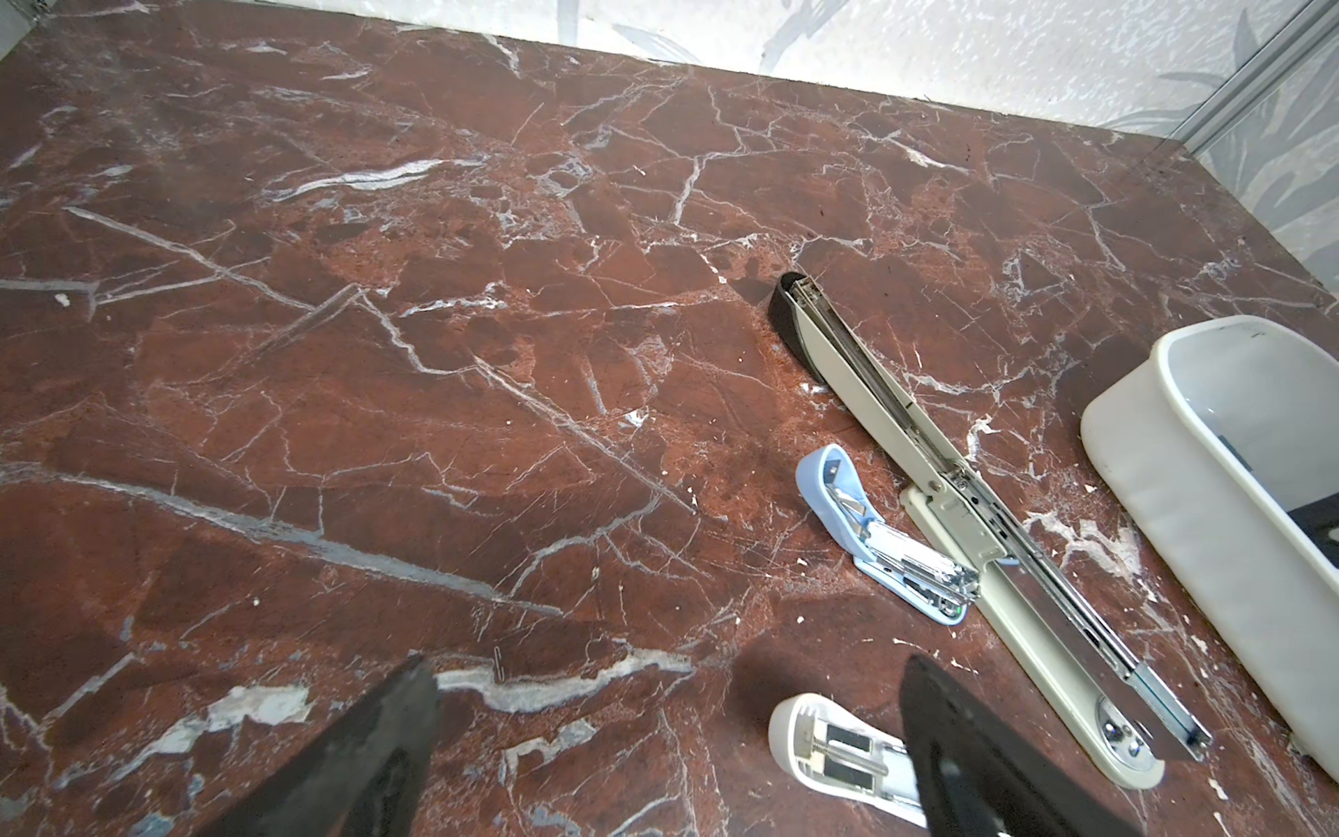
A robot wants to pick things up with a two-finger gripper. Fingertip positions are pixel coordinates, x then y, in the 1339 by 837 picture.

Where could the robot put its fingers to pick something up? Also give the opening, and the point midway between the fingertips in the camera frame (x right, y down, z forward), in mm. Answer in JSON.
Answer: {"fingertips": [[859, 589], [882, 507]], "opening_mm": 46, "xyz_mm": [103, 61, 236]}

